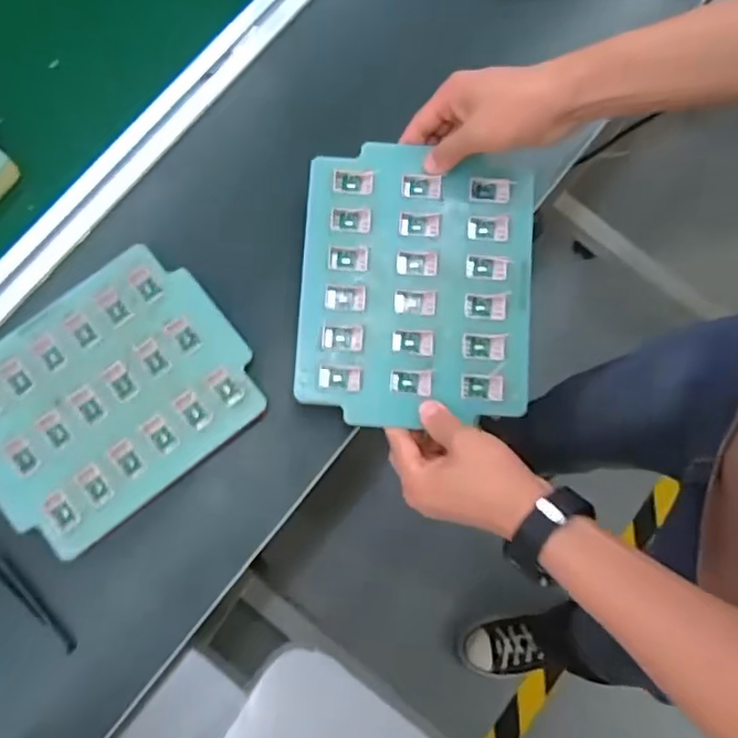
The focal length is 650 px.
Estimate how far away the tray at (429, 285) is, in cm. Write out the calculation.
Opposite edges: (409, 144), (409, 430)
Physical span ≈ 22.5 cm
Apparent span = 430 - 144 = 286 px
Depth = focal length × physical span / apparent span = 650 × 22.5 / 286 = 51.1 cm
